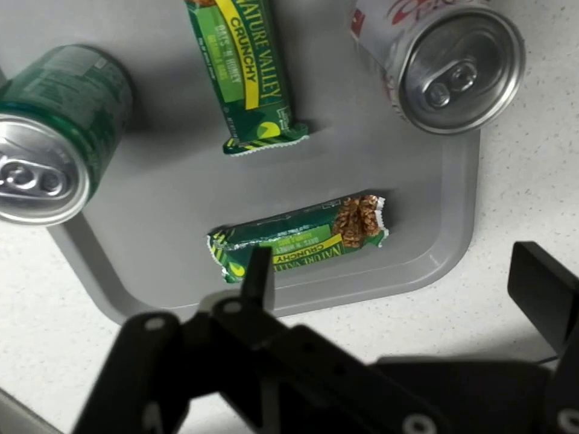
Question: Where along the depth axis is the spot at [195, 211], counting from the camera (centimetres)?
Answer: ~33.1 cm

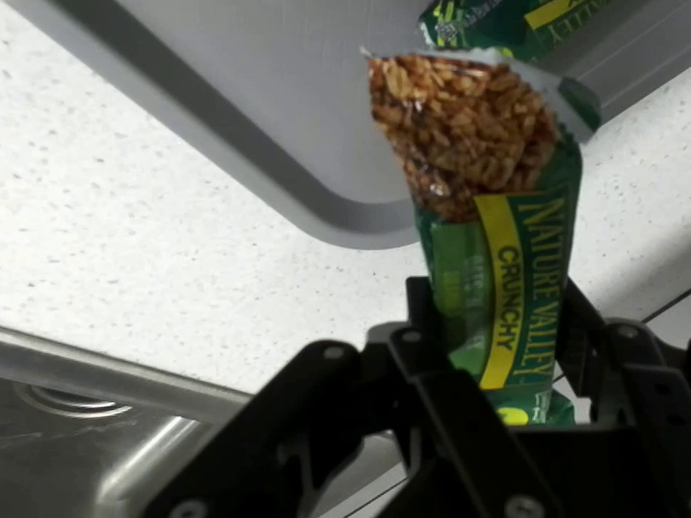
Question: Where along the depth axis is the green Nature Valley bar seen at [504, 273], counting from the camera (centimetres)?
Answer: ~13.3 cm

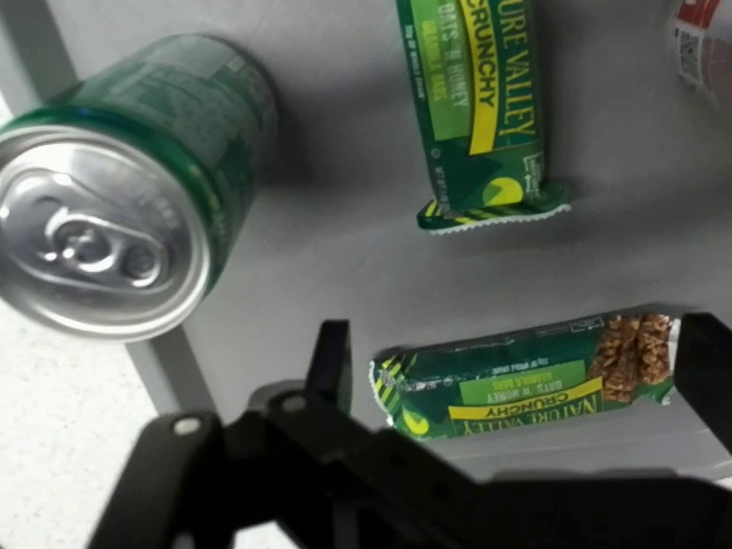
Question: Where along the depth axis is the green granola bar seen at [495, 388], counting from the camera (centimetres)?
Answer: ~25.5 cm

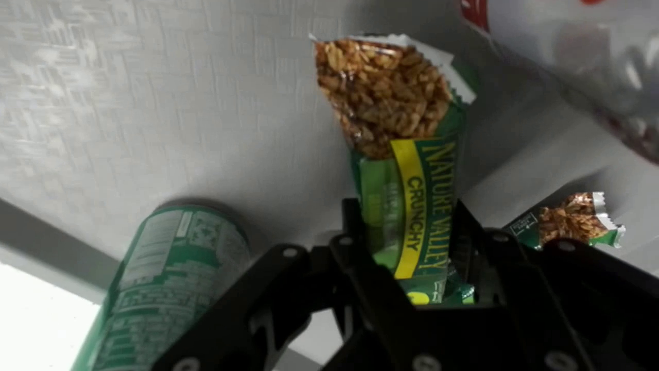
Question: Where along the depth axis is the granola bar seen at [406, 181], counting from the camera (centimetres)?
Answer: ~13.4 cm

